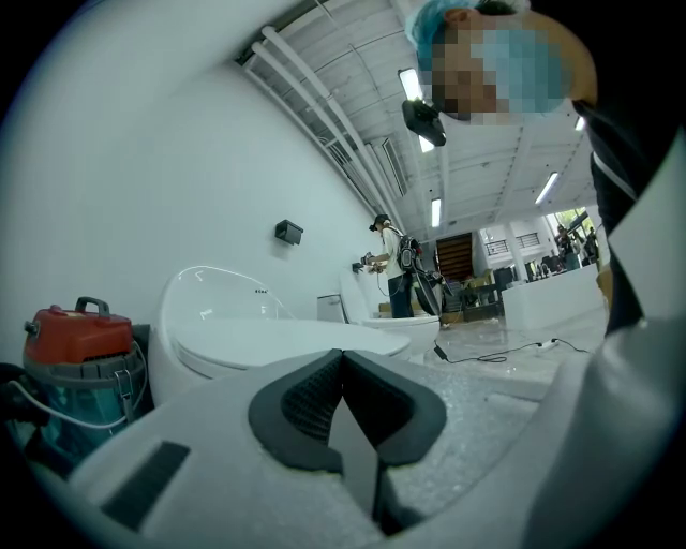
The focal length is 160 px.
The camera sees the spot at pixel (319, 209) at a depth of 161 centimeters.
A straight line from the spot at pixel (481, 366) to the spot at pixel (259, 143) would be 240 centimeters long.
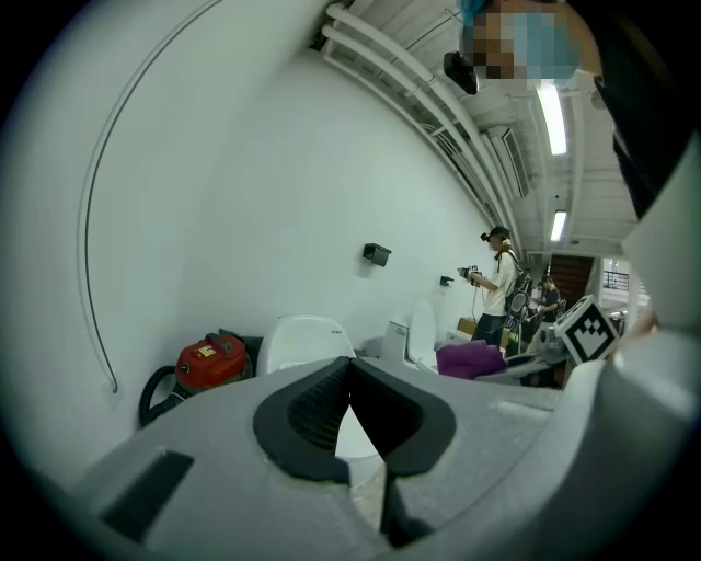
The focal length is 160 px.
The camera sees the spot at pixel (286, 208) at a depth of 87 centimeters.
A straight line from the spot at pixel (249, 173) to the spot at pixel (375, 299) would be 119 centimeters long.
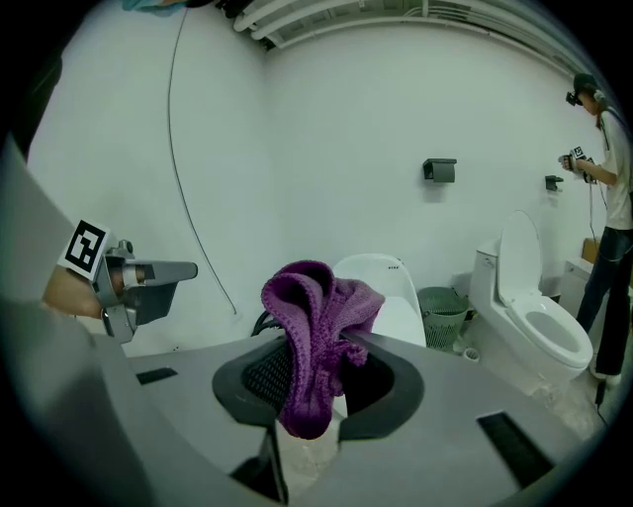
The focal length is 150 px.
The camera sees the spot at pixel (213, 164) at a depth of 60 centimeters.
A straight line from the spot at pixel (413, 240) to the spot at pixel (400, 237) would be 9 centimeters long.
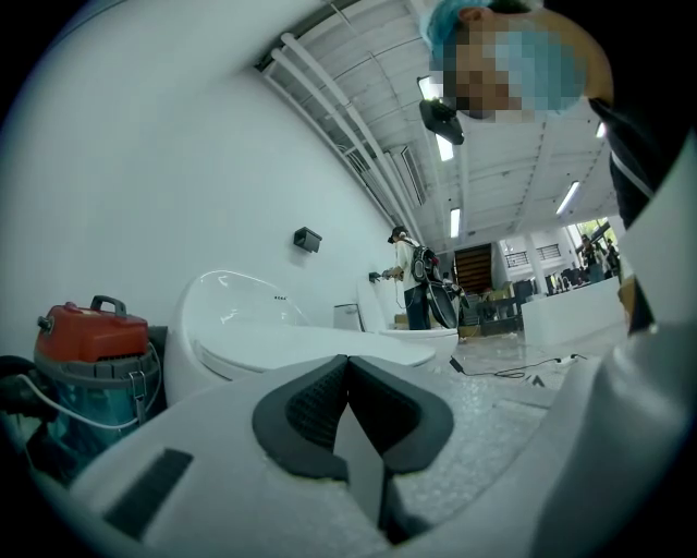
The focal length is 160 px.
The camera sees the spot at pixel (454, 213) at a depth of 289 centimeters.
A straight line from the spot at pixel (264, 222) to the spot at pixel (488, 252) would be 635 centimeters long.
